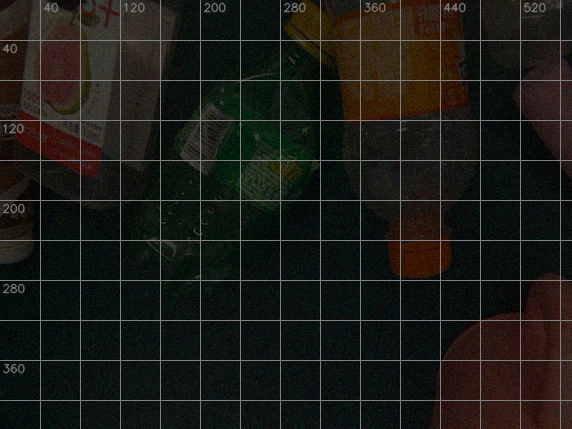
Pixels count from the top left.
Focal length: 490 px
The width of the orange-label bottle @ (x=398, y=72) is 52 mm.
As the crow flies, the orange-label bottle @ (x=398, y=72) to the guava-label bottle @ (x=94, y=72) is 157 mm.
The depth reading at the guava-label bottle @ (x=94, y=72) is 248 mm.
